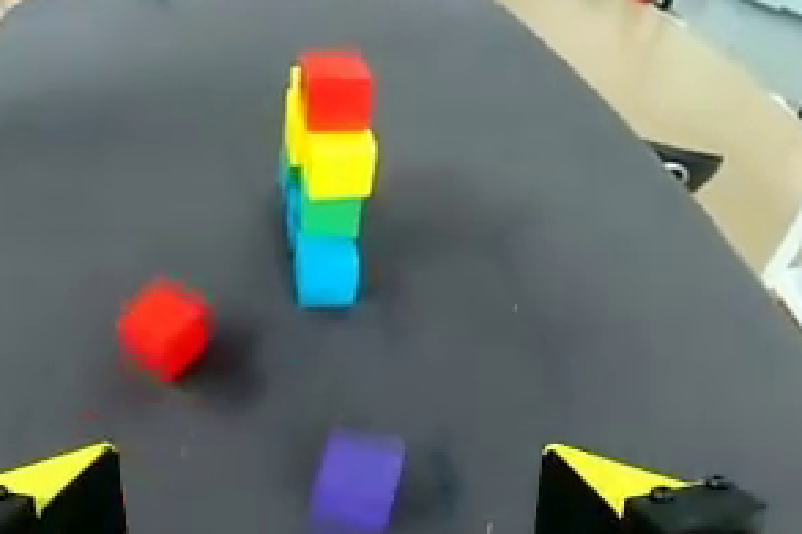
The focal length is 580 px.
width of the yellow cube @ (338, 160) in scene (inches):
1.4
camera depth of the yellow cube @ (338, 160) (inches):
10.6
nearer of the gripped blue cube @ (324, 264) and the red cube @ (165, 324):
red cube
viewer distance to the purple cube @ (362, 464) (inches):
8.3
